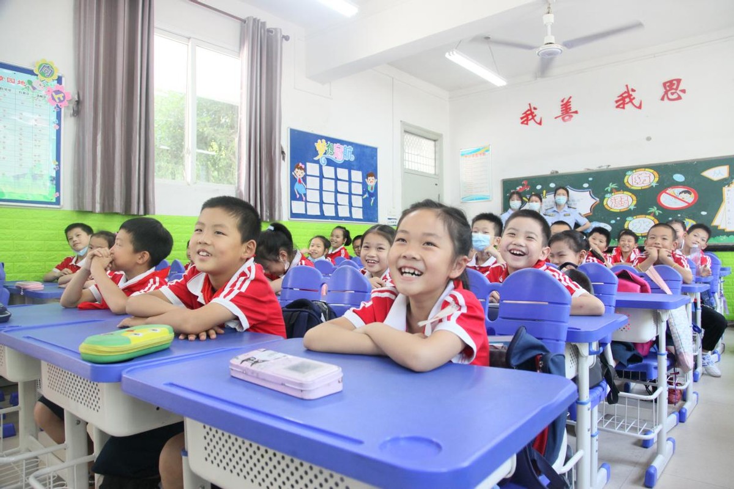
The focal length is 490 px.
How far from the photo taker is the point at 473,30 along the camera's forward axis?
5.06 m

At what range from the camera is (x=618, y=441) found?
8.02 ft

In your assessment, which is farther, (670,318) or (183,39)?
(183,39)

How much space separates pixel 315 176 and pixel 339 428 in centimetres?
594

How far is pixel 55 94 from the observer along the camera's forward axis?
4.23m

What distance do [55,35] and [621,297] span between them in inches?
191

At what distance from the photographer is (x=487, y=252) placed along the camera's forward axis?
10.9ft

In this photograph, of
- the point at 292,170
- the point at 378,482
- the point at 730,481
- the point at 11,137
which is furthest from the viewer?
the point at 292,170

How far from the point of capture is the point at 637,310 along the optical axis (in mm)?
2299

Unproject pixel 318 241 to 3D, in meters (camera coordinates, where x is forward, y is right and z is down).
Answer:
(5.75, -0.57, -0.04)

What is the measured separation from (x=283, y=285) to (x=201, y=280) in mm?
848

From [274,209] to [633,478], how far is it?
447 cm

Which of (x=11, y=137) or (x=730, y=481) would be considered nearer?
(x=730, y=481)

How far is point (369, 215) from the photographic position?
7152 millimetres

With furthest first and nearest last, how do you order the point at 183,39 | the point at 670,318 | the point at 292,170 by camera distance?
the point at 292,170 > the point at 183,39 > the point at 670,318

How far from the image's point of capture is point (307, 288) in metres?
2.42

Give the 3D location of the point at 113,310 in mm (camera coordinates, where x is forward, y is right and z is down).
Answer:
(1763, -913, 239)

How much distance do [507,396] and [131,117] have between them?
15.5ft

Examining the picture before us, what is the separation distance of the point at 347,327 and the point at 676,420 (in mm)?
2318

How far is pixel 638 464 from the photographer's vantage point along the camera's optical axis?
2.17 meters

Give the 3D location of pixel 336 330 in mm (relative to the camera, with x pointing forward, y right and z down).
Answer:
(1083, -67, 190)

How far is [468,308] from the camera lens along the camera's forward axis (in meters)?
1.10

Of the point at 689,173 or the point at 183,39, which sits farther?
the point at 689,173
